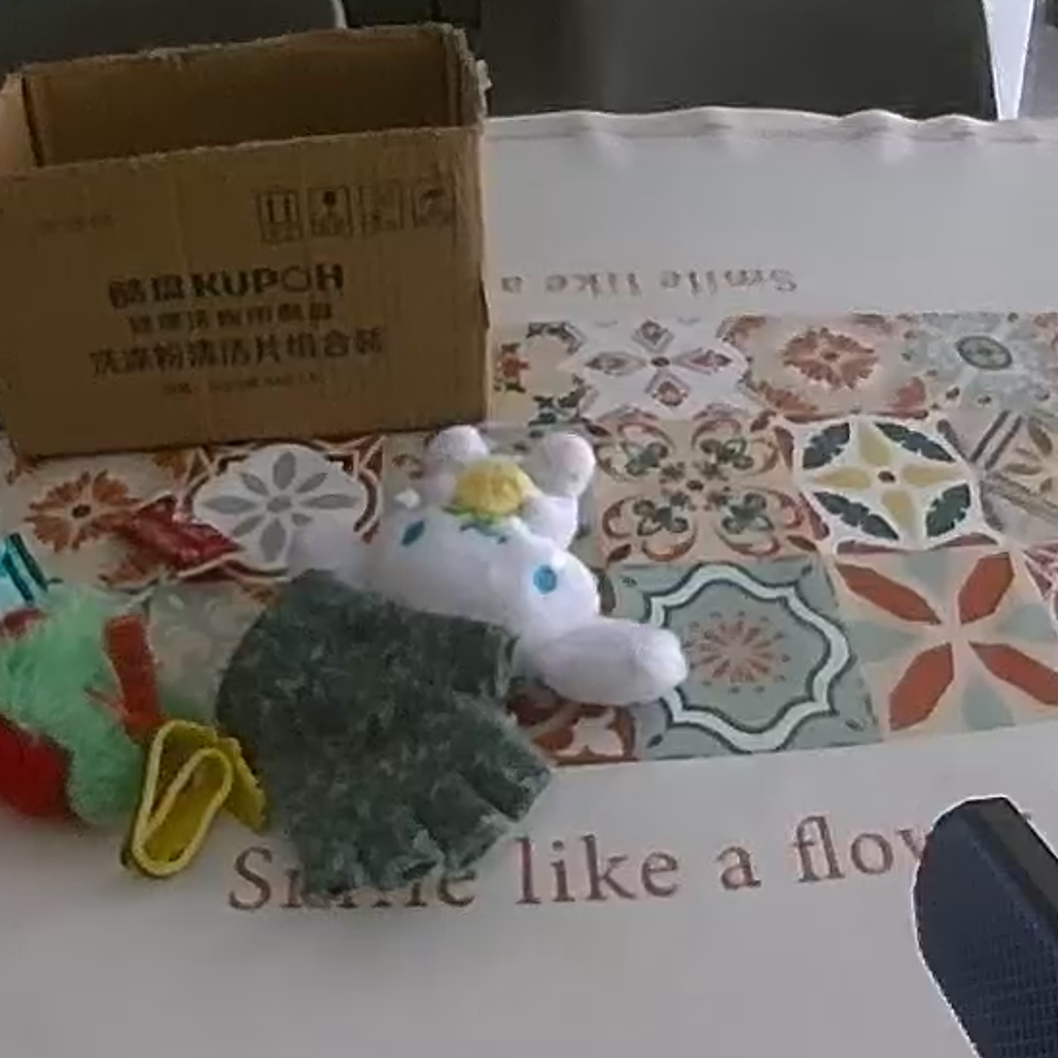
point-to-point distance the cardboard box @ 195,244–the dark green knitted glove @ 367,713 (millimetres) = 217
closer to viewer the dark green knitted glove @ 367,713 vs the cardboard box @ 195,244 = dark green knitted glove
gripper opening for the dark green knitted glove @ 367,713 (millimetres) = 93
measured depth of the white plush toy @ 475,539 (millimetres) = 412
